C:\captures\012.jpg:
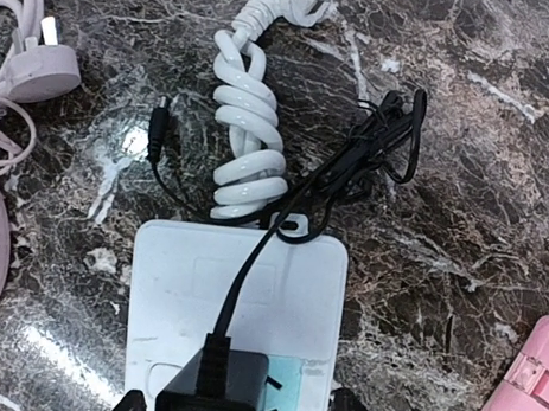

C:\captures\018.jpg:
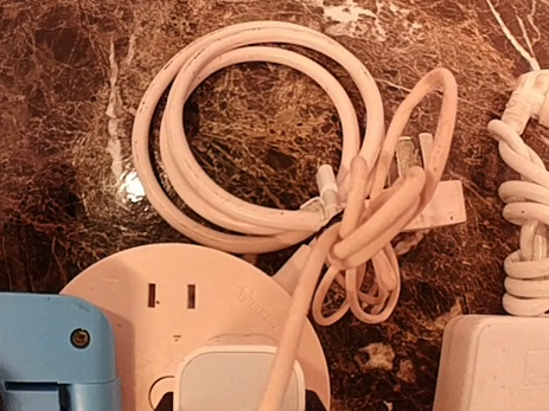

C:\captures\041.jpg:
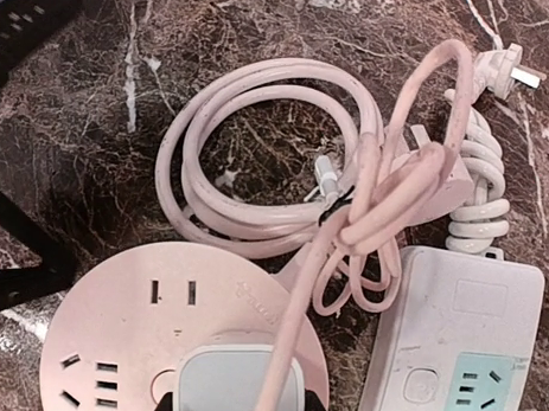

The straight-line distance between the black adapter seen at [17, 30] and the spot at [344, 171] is 0.149 m.
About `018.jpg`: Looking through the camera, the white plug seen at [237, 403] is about 0.077 m away.
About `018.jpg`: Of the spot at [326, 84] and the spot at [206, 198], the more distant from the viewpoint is the spot at [326, 84].
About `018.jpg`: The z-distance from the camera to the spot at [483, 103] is 0.182 m.
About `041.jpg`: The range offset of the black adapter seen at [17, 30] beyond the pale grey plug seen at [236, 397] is 0.031 m.
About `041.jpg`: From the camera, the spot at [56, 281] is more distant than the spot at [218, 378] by 0.083 m.
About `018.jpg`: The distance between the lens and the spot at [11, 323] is 0.088 m.
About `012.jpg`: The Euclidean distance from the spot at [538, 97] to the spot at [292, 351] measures 0.172 m.
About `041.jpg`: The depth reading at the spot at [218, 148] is 0.204 m.
